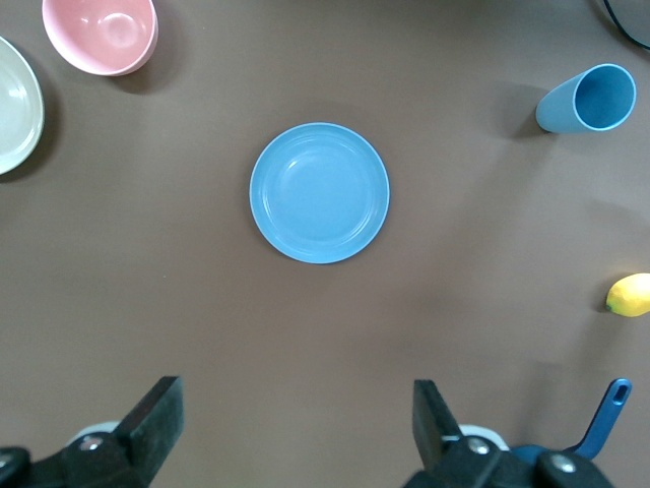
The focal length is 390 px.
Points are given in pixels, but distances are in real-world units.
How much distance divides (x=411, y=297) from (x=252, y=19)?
0.47 metres

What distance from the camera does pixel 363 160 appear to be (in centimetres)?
56.8

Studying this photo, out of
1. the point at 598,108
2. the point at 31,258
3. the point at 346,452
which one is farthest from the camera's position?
the point at 346,452

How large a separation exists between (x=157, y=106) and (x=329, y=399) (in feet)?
1.69

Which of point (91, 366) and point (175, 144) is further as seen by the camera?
point (91, 366)

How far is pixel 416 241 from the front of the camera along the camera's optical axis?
60.0 cm

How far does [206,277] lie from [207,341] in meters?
0.10

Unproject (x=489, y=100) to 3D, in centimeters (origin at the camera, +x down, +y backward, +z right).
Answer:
(-21.3, -57.2, 23.6)

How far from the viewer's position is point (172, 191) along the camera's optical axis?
0.58m

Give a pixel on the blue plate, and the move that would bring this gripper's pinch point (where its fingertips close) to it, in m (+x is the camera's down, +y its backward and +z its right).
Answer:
[319, 192], offset (-0.137, -0.413, -0.001)

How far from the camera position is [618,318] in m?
0.63

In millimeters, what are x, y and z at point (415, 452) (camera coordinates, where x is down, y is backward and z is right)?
(348, -655, 148)

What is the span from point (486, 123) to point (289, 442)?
0.59 meters

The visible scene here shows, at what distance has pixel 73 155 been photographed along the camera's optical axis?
56.2 centimetres

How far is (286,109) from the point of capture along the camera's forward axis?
22.21 inches

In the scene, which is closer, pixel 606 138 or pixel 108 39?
pixel 108 39

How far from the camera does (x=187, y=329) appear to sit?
608 mm

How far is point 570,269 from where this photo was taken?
2.020 ft
